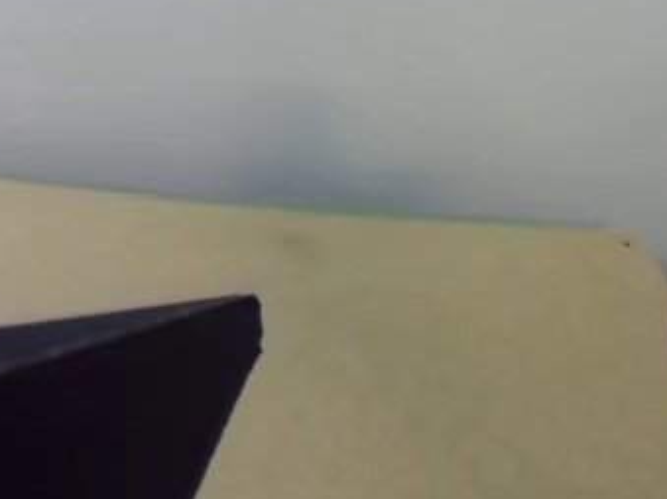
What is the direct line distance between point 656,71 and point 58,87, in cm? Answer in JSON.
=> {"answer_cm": 54.7}
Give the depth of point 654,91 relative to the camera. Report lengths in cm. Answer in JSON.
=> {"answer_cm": 57.2}
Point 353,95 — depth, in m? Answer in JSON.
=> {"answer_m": 0.567}
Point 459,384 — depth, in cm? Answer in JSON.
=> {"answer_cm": 44.3}
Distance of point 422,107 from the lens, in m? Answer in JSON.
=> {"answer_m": 0.577}
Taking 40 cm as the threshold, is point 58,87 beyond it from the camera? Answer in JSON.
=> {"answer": true}
